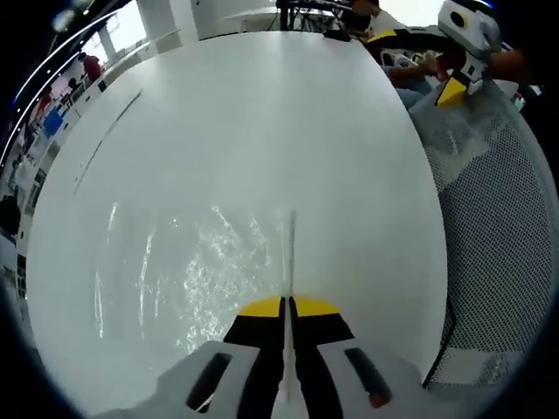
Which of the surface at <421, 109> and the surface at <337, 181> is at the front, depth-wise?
the surface at <337, 181>
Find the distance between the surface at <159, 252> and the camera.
approximately 14.0 centimeters
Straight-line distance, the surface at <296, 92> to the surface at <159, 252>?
approximately 26.7 centimeters
